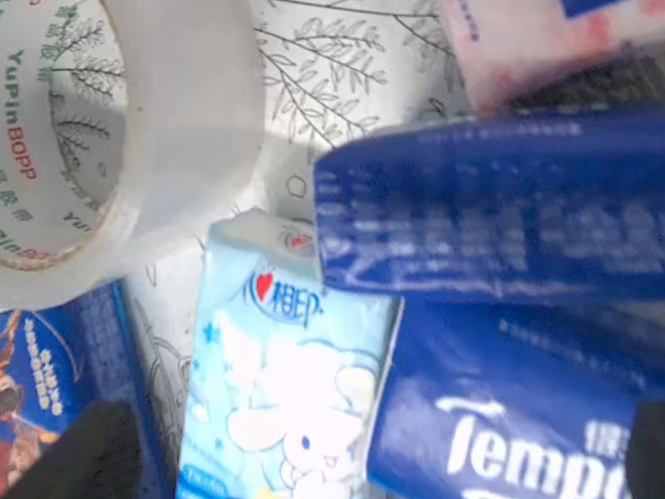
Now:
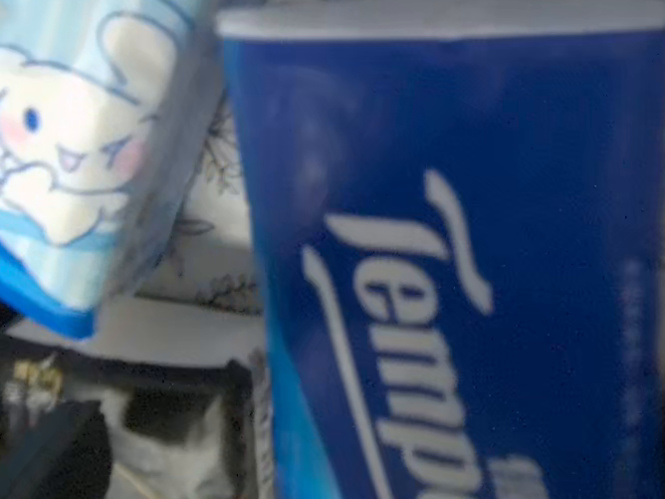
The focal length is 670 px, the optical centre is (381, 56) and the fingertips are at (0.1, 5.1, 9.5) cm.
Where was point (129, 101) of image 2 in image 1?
[356, 415]
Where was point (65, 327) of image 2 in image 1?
out of view
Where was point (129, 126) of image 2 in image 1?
[358, 430]
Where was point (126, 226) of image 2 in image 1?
[365, 496]
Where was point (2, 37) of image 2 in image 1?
[281, 399]
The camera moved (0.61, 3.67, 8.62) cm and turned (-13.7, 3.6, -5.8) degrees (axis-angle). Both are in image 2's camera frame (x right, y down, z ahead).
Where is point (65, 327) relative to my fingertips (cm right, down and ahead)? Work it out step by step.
In image 1: out of view, so can't triangulate
Depth ≈ 10.4 cm
Right of the camera ≈ -4.9 cm
Down from the camera ≈ 3.9 cm
From the fingertips = (right, down, depth) - fingertips = (-4.9, 3.9, 10.4) - (0.1, 5.1, 9.5) = (-5.0, -1.2, 0.9) cm
Between the fingers? maybe
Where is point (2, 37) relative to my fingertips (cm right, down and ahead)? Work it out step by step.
In image 1: (281, 399)
Lens distortion: small
Without the rotation = (281, 399) rotated by (13.7, -3.6, 5.8) degrees = (224, 206)
Parallax in x = 224 - 2 = 222 px
Pixels from centre = 224 - 381 = -157 px
Depth = (focal length · move right - pixels from centre · move ahead) / parallax = (670 · 0.61 - (-157) · 8.62) / 222 = (408.7 - (-1353.34)) / 222 = 1762.04 / 222 = 7.9 cm
Right of the camera = (x - centre x) · depth / focal length = (2 - 381) · 7.9 / 670 = -4.5 cm
Down from the camera = (y - centre y) · depth / focal length = (37 - 56) · 7.9 / 670 = -0.2 cm
From the fingertips = (right, down, depth) - fingertips = (-4.5, -0.2, 7.9) - (0.1, 5.1, 9.5) = (-4.6, -5.3, -1.6) cm
Between the fingers? no
